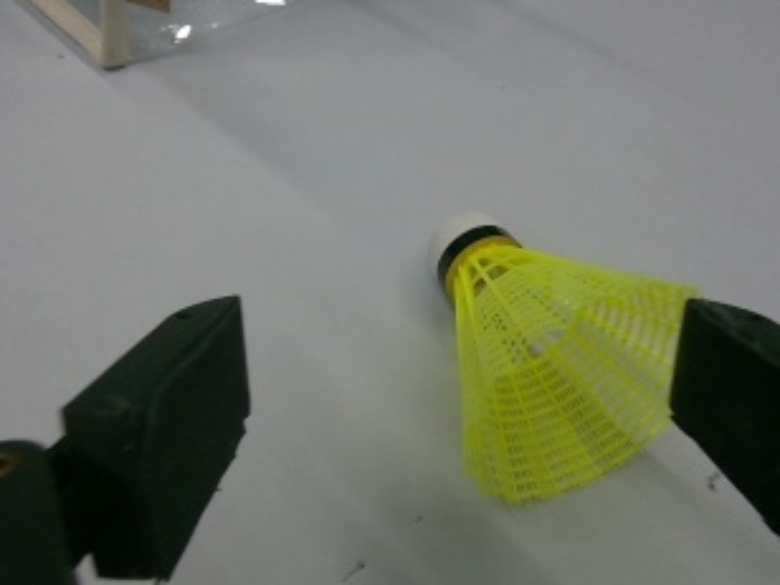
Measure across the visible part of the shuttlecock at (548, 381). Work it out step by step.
Real span ~ 6.1 cm
Edge pixels: (523, 503), (574, 263)
Span in the image = sqrt((574 - 523)**2 + (503 - 263)**2) = 245 px
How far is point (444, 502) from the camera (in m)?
0.137
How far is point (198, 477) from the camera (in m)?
0.076
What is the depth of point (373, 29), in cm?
27.5
